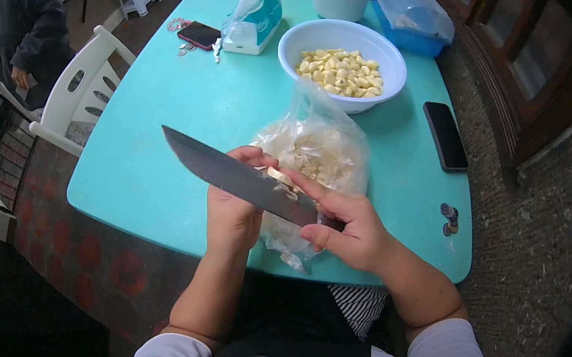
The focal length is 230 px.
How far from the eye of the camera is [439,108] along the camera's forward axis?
1.454ft

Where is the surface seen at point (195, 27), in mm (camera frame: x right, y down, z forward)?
(-263, -462, 553)

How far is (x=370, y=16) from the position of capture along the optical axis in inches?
22.41

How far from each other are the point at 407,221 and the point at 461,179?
17.1 cm

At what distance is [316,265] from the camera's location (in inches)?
13.26

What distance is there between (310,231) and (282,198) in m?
0.040

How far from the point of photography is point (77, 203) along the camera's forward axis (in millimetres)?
349

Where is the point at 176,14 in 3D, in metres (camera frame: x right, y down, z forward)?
(-0.367, -0.579, 0.590)

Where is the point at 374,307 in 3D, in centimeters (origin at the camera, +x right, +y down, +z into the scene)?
(19.1, 26.5, 39.7)

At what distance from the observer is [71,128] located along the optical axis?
704mm

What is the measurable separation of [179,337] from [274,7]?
0.732 m

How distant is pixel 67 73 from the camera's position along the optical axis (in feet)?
1.290

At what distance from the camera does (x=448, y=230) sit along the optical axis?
346 millimetres

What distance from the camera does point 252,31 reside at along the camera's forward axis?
1.469ft

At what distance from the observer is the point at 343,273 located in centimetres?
33.0
